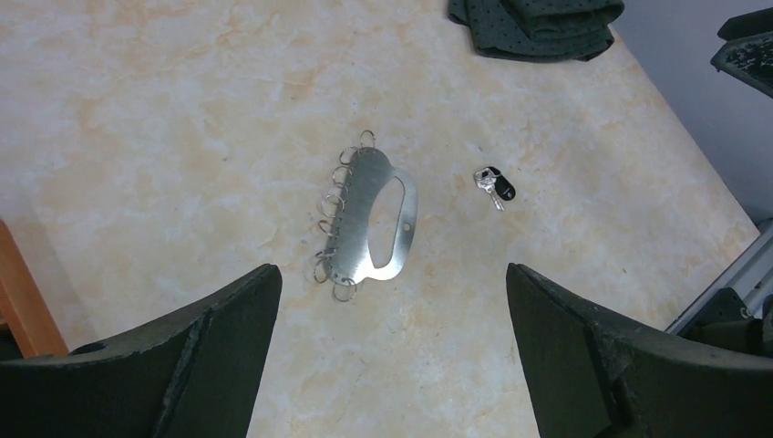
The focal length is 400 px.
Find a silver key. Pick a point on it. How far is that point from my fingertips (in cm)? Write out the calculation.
Where the fingertips would meet: at (392, 270), depth ≈ 14.9 cm
Silver key: at (484, 175), depth ≈ 46.5 cm
Forward = object depth − fingertip depth = 46.5 − 14.9 = 31.6 cm
Right of the fingertips ≈ 10.8 cm
Down from the fingertips ≈ -7.1 cm
Distance = √(forward² + right² + down²) = √(31.6² + 10.8² + (-7.1)²) = 34.1 cm
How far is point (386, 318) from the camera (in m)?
0.38
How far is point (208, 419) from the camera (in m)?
0.09
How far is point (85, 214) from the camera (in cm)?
32.6
